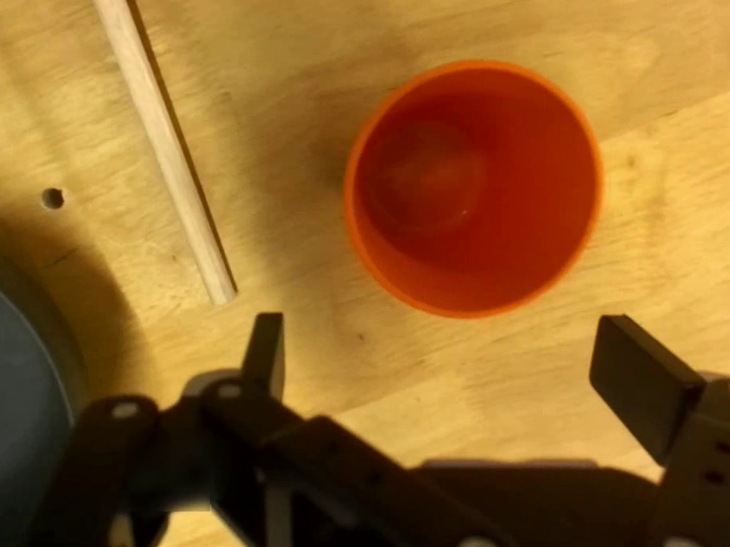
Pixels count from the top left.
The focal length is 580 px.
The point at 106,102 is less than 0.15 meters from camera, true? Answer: No
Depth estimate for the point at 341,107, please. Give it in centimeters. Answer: 25 centimeters
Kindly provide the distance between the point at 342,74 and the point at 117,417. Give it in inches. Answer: 7 inches
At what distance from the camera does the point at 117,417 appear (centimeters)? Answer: 10 centimeters
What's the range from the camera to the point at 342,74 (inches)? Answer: 10 inches
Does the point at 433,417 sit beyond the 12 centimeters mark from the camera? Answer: Yes
